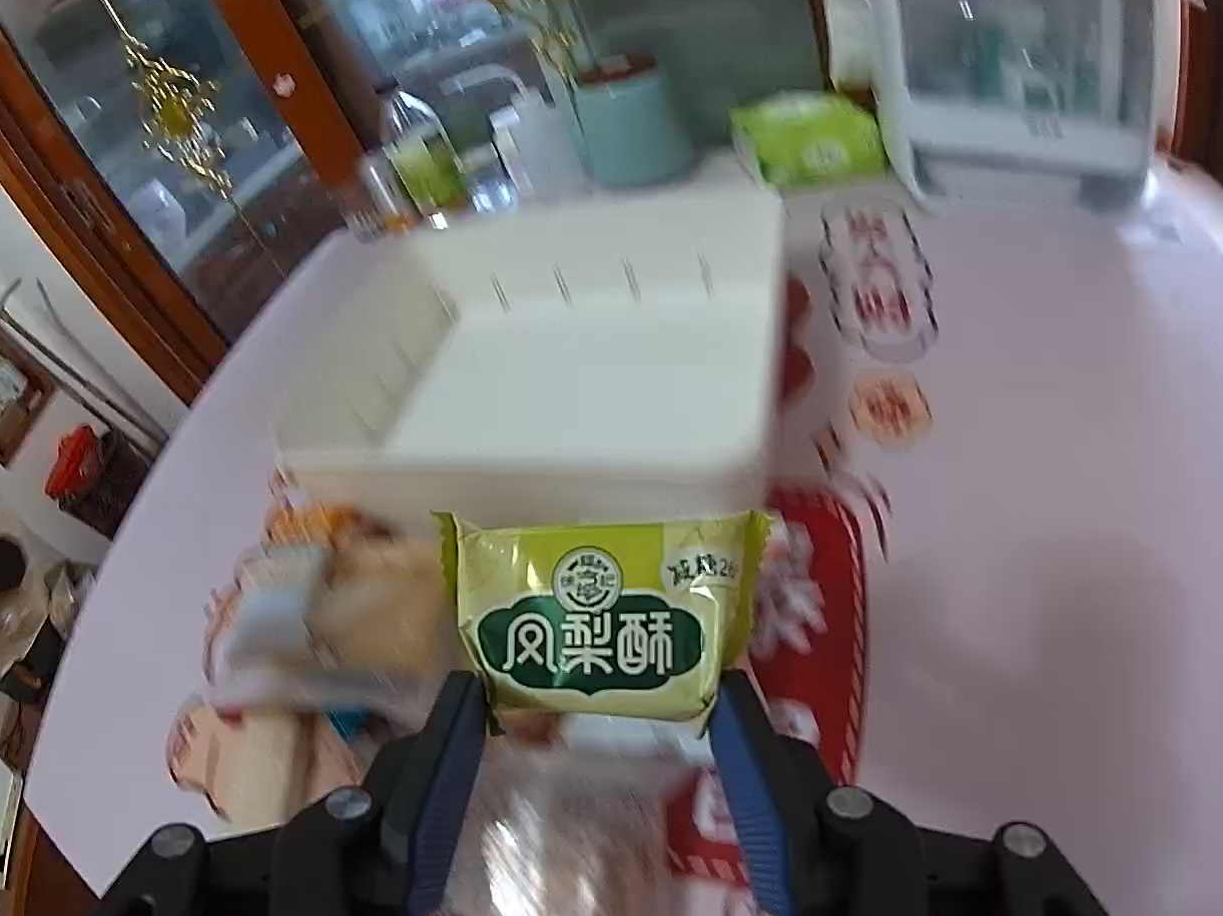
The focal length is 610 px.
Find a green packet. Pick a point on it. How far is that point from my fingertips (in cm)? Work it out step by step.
Where the fingertips would meet: pixel (601, 694), depth ≈ 12.9 cm
Green packet: pixel (630, 621), depth ≈ 11.6 cm
Ahead = object depth - fingertip depth = 11.6 - 12.9 = -1.3 cm
Right of the fingertips ≈ 0.5 cm
Down from the fingertips ≈ -1.8 cm
Straight-line distance = √(ahead² + right² + down²) = √((-1.3)² + 0.5² + (-1.8)²) = 2.3 cm
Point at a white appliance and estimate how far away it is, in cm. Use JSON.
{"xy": [1025, 83], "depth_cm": 29.1}
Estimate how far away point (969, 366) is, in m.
0.332
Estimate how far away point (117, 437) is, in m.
1.195
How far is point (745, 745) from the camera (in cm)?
8.9
